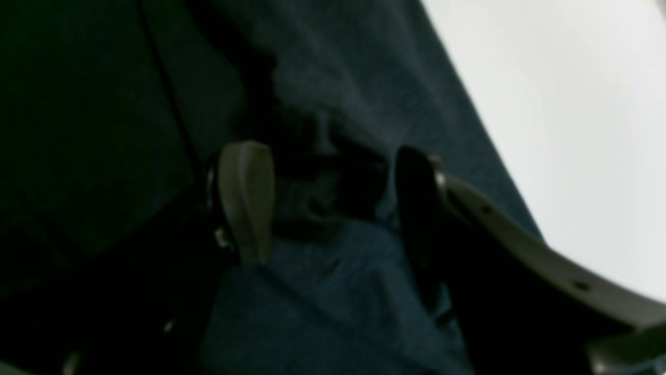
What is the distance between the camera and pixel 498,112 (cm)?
I'd say 16.8 cm.
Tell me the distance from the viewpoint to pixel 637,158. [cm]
Pixel 637,158 sits about 20.9 cm away.
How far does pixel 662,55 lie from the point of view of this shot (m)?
Roughly 0.225 m.
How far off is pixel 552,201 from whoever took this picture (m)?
The camera is 0.180 m from pixel 552,201.
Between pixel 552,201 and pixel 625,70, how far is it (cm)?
They're about 12.7 cm apart.
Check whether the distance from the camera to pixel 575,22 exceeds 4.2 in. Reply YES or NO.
YES.
